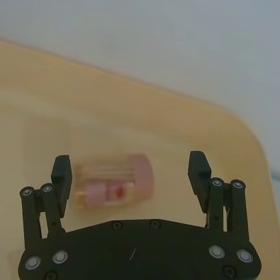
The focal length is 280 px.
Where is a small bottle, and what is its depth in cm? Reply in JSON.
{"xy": [114, 184], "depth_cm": 27.9}
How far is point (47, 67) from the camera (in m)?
0.313
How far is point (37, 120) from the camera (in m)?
0.335
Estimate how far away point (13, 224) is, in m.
0.266
